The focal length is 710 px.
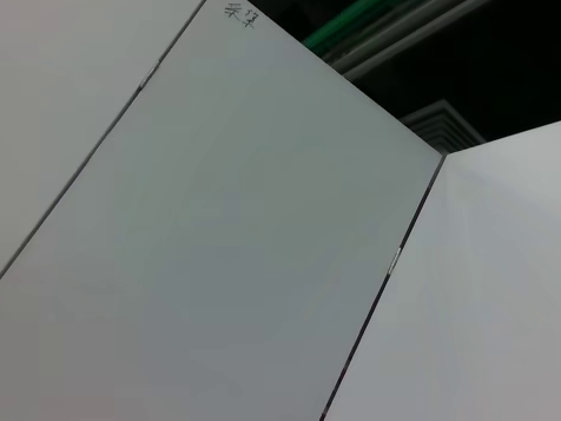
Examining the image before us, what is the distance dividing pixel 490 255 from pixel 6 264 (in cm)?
53.6

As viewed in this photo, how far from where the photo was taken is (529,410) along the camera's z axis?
0.647 metres

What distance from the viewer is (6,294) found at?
74.7cm

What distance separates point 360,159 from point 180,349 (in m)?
0.358

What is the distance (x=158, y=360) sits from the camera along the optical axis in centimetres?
79.1

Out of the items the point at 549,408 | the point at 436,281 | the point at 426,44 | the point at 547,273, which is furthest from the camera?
the point at 426,44

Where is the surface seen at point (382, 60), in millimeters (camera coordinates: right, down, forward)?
(385, -566, 2725)

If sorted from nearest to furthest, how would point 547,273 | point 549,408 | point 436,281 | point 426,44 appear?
1. point 549,408
2. point 547,273
3. point 436,281
4. point 426,44

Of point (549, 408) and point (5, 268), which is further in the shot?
point (5, 268)

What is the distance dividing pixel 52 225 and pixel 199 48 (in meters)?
0.296

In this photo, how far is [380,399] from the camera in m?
0.817

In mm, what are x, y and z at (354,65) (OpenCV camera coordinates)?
(293, -577, 2866)

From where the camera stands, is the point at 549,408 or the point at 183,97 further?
the point at 183,97

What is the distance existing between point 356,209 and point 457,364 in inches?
10.69

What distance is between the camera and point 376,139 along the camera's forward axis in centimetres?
99.0

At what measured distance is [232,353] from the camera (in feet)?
2.725

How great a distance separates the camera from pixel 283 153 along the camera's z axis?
3.035 feet

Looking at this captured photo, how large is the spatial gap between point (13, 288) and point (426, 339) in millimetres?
458

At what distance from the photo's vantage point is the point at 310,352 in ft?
2.873

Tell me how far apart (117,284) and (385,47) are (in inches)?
82.26

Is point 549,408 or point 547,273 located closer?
point 549,408

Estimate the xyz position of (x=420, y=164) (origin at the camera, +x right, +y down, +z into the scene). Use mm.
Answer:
(197, -65, 1013)

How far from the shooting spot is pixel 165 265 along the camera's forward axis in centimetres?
82.5
